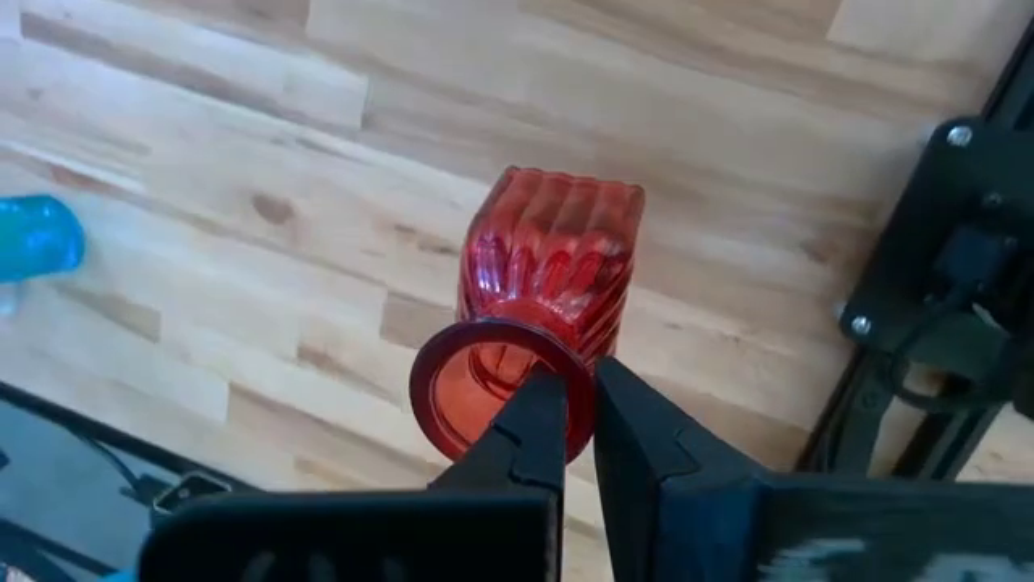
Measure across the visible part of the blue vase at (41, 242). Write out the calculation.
True size ≈ 6.5 cm
Opposite edges: (37, 194), (44, 276)
Size in the image = √((44 - 37)² + (276 - 194)²) = 82 px
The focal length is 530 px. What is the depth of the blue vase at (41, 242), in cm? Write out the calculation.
Depth = focal length × true size / size in the image = 530 × 6.5 / 82 = 42.0 cm
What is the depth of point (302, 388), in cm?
41.9
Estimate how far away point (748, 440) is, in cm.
35.1
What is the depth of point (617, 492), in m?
0.079
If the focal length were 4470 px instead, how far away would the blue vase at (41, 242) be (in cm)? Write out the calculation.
Depth = focal length × true size / size in the image = 4470 × 6.5 / 82 = 354.3 cm
